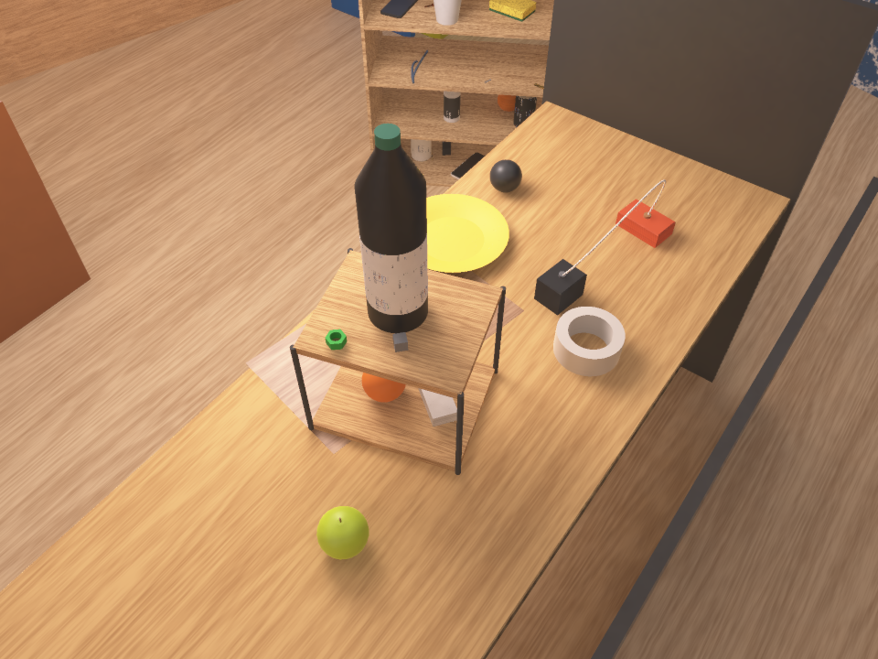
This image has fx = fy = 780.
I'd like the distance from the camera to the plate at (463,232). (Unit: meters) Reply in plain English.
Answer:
I'd say 1.53 metres.
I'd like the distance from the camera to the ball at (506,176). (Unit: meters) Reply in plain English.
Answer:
I'd say 1.56 metres.
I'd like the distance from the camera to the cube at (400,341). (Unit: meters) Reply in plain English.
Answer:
I'd say 1.07 metres.
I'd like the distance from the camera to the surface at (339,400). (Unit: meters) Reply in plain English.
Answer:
I'd say 1.26 metres.
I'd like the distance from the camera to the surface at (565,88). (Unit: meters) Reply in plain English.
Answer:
I'd say 1.77 metres.
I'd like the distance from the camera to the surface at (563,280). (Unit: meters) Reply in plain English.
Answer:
I'd say 1.38 metres.
